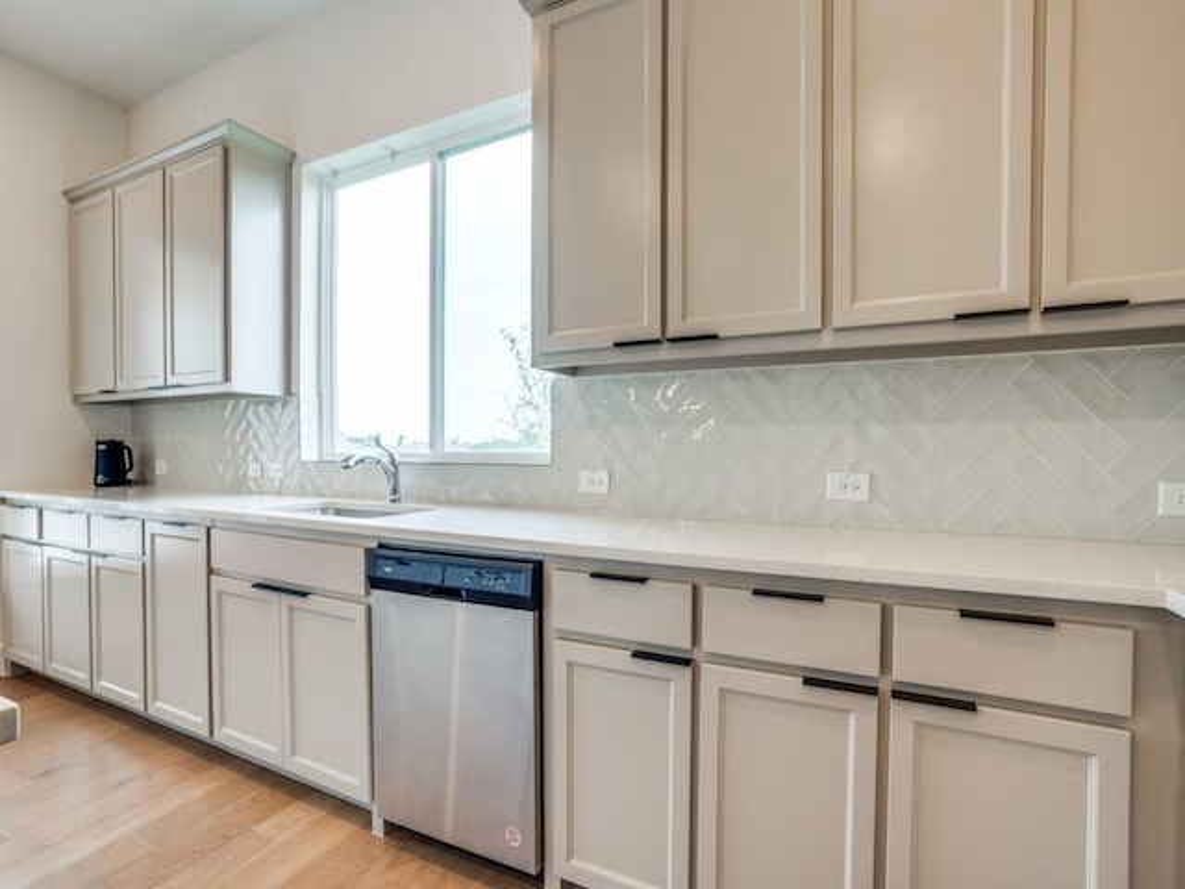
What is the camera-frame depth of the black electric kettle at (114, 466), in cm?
345.3
